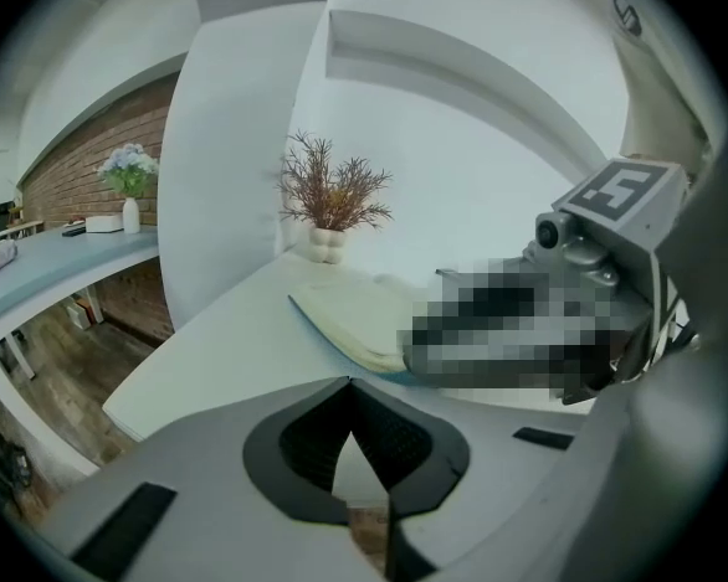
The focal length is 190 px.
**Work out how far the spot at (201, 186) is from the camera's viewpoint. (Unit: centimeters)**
32.9 cm

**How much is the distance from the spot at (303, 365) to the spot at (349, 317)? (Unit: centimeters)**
9.8 cm

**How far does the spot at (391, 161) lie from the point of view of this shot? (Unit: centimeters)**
50.8 cm

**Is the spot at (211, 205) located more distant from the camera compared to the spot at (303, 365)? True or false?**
true

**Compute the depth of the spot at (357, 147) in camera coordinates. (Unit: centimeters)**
48.3 cm

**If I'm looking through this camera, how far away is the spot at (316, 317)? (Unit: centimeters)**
22.2 cm

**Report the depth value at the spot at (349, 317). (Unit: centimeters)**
24.3 cm

